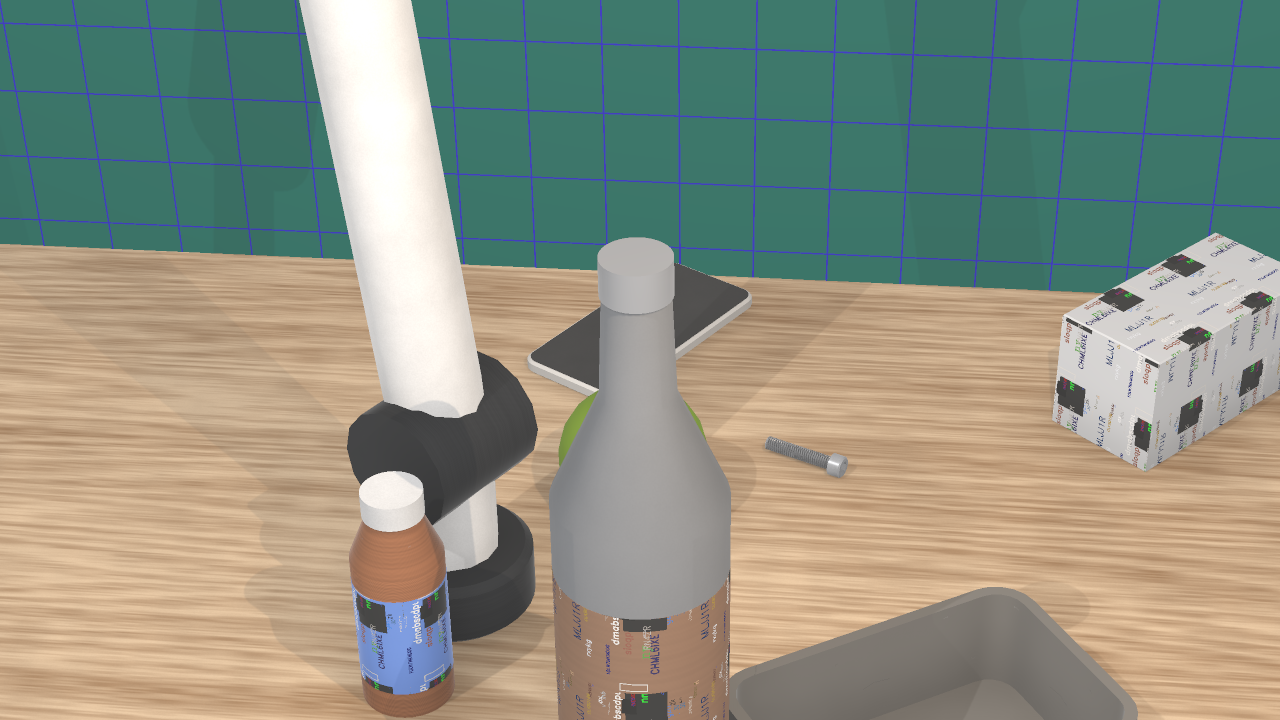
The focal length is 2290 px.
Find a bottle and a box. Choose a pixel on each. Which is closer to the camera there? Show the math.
Bottle: at (640, 522), depth ≈ 91.9 cm
Box: at (1171, 352), depth ≈ 124.3 cm
Compare the depths: 91.9 < 124.3
Closer to the camera: bottle
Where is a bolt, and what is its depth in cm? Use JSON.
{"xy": [809, 456], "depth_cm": 127.8}
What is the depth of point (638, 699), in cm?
96.5
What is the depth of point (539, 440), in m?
1.309
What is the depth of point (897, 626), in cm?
108.0
